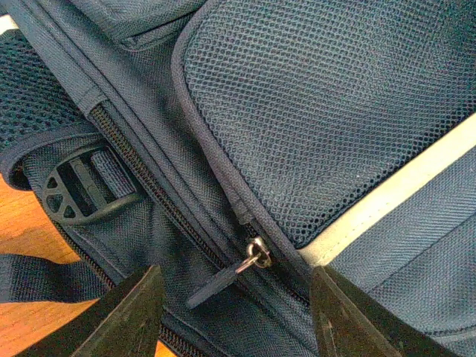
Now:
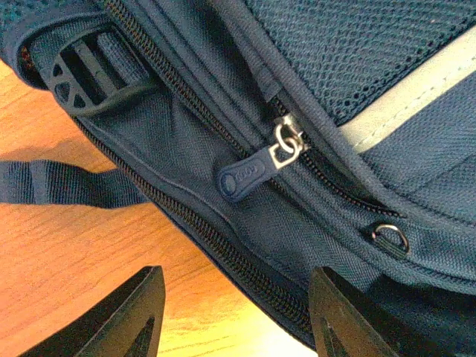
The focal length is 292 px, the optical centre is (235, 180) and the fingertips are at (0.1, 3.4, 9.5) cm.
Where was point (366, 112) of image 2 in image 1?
[317, 239]
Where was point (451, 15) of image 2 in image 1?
[369, 173]
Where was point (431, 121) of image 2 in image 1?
[363, 247]
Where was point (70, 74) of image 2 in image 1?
[64, 187]
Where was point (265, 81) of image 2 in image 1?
[241, 211]
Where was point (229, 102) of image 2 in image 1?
[209, 220]
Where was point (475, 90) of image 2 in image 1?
[389, 225]
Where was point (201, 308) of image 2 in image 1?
out of view
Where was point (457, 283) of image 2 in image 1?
out of view
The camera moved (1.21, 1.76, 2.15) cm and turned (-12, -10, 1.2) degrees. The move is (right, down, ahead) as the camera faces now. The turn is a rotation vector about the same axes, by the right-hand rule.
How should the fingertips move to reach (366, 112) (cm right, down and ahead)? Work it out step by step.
Match in image 1: (317, 239)
Lens distortion: small
With the camera's turn undone = (317, 239) rotated by (12, 10, -1.2) degrees = (374, 176)
Shift in y = 176 − 112 = 64 px
Pixels from centre = 176 − 180 = -4 px
Depth = (focal length × move down − pixels from centre × move ahead) ÷ shift = (292 × 1.76 − (-4) × 2.15) ÷ 64 = (513.92 − (-8.6)) ÷ 64 = 522.52 ÷ 64 = 8.2 cm
Right of the camera = (x − centre x) × depth ÷ focal length = (366 − 235) × 8.2 ÷ 292 = 3.7 cm
Down from the camera = (y − centre y) × depth ÷ focal length = (112 − 180) × 8.2 ÷ 292 = -1.9 cm
From the fingertips = (right, down, depth) − fingertips = (3.7, -1.9, 8.2) − (0.1, 3.4, 9.5) = (3.6, -5.3, -1.3) cm
Would the fingertips close on that exact spot? no
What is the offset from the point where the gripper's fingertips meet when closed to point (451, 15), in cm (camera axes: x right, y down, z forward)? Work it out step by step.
Match in image 1: (369, 173)
Lens distortion: small
With the camera's turn undone = (369, 173) rotated by (12, 10, -1.2) degrees = (442, 102)
Shift in y = 102 − 15 = 87 px
Pixels from centre = 102 − 180 = -78 px
Depth = (focal length × move down − pixels from centre × move ahead) ÷ shift = (292 × 1.76 − (-78) × 2.15) ÷ 87 = (513.92 − (-167.7)) ÷ 87 = 681.62 ÷ 87 = 7.8 cm
Right of the camera = (x − centre x) × depth ÷ focal length = (451 − 235) × 7.8 ÷ 292 = 5.8 cm
Down from the camera = (y − centre y) × depth ÷ focal length = (15 − 180) × 7.8 ÷ 292 = -4.4 cm
From the fingertips = (right, down, depth) − fingertips = (5.8, -4.4, 7.8) − (0.1, 3.4, 9.5) = (5.7, -7.8, -1.7) cm
Would the fingertips close on that exact spot? no
